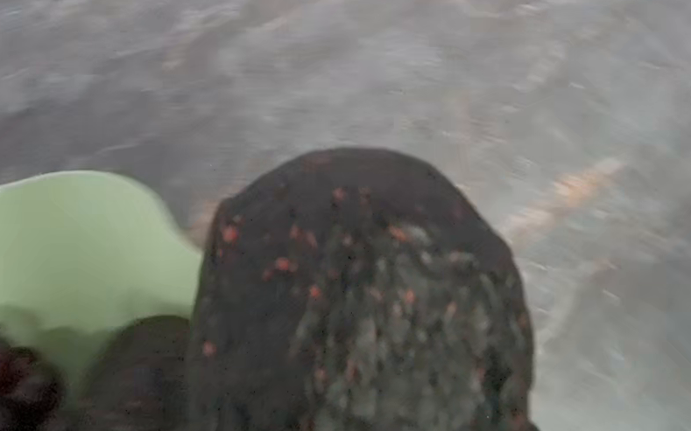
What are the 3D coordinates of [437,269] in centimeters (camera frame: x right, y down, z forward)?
(1.0, 0.5, 6.5)

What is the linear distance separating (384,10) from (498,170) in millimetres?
89

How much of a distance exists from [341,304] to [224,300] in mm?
16

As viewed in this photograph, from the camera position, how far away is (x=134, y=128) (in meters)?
0.265

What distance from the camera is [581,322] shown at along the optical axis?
0.846 feet

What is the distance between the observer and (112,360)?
18.8 cm

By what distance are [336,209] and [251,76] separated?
0.704 ft

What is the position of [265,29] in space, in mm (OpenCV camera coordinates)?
(-38, -85, 274)

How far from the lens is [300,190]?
7.3cm

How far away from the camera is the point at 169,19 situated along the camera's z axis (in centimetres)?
27.3

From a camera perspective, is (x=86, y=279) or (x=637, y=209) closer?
(x=86, y=279)

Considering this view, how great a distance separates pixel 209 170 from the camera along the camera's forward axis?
26.3 cm

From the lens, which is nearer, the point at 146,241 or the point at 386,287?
the point at 386,287

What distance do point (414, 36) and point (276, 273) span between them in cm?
22.9

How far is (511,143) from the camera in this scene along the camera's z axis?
269mm

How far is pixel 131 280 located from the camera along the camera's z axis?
0.211m

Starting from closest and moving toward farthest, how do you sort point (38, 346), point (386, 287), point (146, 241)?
point (386, 287) → point (146, 241) → point (38, 346)

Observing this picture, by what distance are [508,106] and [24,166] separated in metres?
0.221

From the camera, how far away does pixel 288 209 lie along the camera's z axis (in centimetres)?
7.1

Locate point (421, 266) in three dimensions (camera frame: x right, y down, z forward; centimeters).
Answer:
(0.8, 0.5, 6.5)

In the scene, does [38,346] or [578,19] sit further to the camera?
[578,19]

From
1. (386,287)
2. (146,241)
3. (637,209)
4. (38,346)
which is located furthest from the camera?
(637,209)
